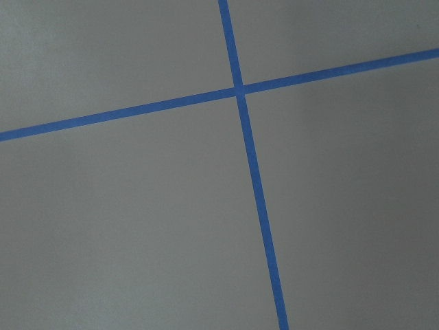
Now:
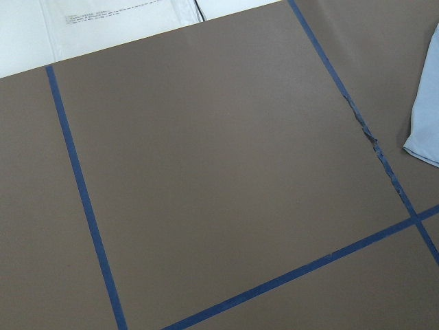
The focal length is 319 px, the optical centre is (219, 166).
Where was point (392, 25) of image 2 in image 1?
out of view
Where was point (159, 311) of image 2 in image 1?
[275, 56]
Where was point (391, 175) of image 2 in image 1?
out of view
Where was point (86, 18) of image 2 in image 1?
out of view
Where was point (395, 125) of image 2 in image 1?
out of view
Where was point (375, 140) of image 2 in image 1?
out of view
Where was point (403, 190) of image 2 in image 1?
out of view
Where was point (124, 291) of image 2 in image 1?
[241, 27]
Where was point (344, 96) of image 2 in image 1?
out of view
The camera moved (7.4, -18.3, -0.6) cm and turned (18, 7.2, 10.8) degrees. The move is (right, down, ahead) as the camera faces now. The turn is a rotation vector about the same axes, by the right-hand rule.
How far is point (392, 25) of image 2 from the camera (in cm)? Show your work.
Same point in image 1: out of view, so can't triangulate
Depth by eye ≈ 53.7 cm
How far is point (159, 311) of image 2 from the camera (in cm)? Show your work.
Same point in image 1: (275, 56)
Lens distortion: small
Without the rotation = (275, 56) rotated by (-18, -7.2, -10.8) degrees = (221, 156)
Disparity in y = 156 - 311 = -155 px
Pixels from centre = 156 - 166 = -10 px
Depth = (focal length × move down - pixels from centre × move ahead) / disparity = (319 × (-18.3) - (-10) × (-0.6)) / (-155) = (-5837.7 - 6) / (-155) = -5843.7 / (-155) = 37.7 cm
